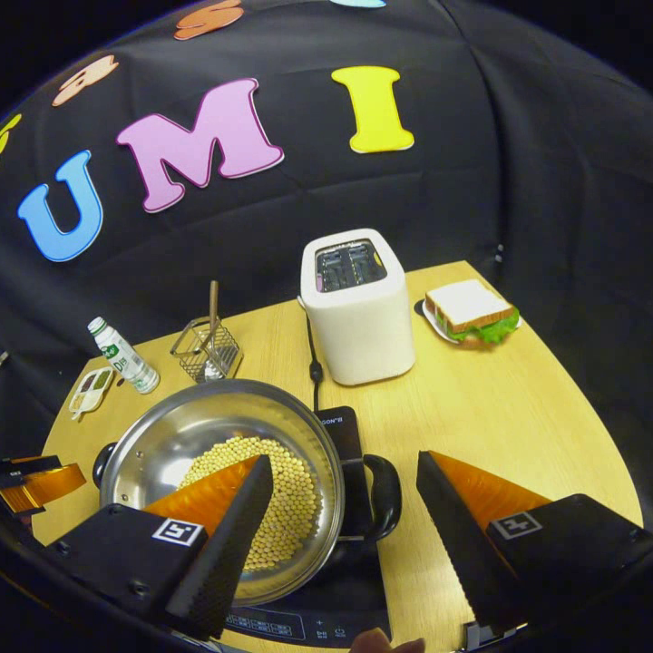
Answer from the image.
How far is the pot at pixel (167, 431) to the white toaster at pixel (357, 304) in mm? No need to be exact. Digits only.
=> 284
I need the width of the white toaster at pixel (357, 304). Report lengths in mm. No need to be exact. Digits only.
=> 118
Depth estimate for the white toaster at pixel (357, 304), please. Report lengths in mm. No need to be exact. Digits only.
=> 316
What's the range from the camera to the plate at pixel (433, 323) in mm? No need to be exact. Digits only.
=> 454
